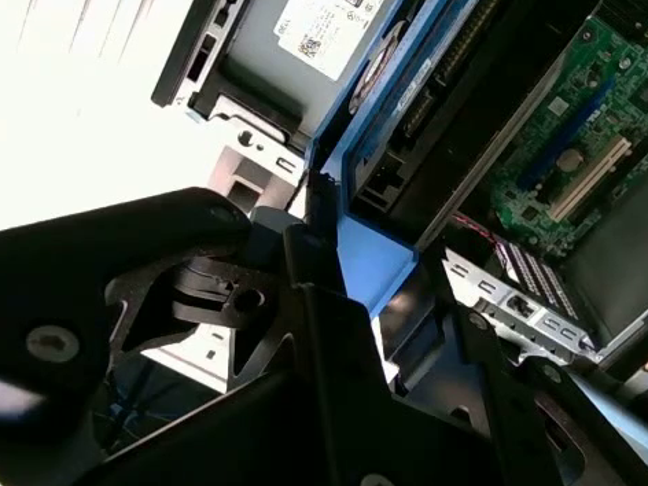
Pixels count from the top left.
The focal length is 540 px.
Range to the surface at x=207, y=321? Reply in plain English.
Maybe 10.7 cm.
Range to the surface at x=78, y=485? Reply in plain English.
Maybe 5.7 cm.
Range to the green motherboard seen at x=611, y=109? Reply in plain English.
Maybe 43.9 cm.
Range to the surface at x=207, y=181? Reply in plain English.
Maybe 51.2 cm.
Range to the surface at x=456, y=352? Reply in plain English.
Maybe 11.0 cm.
